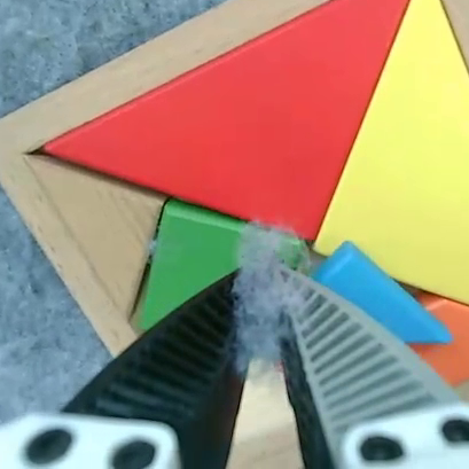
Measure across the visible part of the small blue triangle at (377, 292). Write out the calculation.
Physical size ≈ 3.7 cm
Edges: (328, 258), (450, 343)
Size in pixels = sqrt((450 - 328)^2 + (343 - 258)^2) = 149 px
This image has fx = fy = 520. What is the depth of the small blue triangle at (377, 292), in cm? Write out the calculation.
Distance from the camera = focal length * physical size / size in pixels = 520 * 3.7 / 149 = 12.9 cm
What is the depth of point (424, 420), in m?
0.075
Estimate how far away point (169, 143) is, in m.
0.120
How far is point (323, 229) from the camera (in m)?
0.124
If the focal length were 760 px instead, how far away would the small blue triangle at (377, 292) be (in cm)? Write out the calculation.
Distance from the camera = focal length * physical size / size in pixels = 760 * 3.7 / 149 = 18.9 cm
